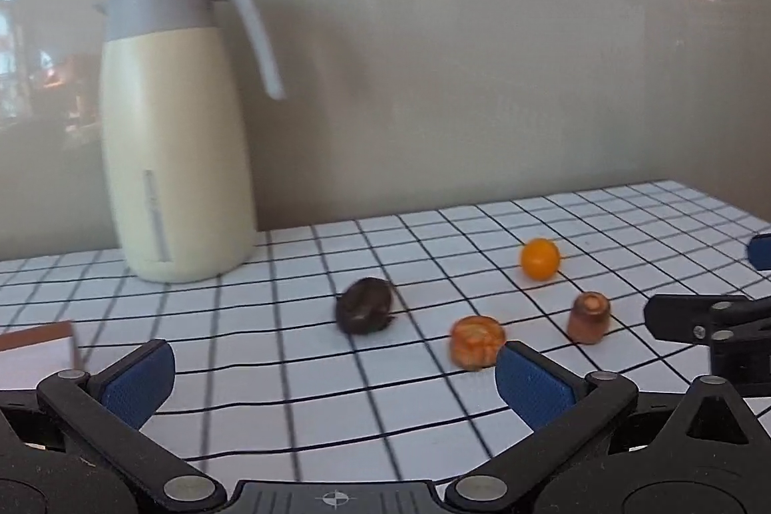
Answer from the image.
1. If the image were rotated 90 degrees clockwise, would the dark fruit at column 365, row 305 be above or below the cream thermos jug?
Below
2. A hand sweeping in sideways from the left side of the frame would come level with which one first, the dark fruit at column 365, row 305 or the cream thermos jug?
The cream thermos jug
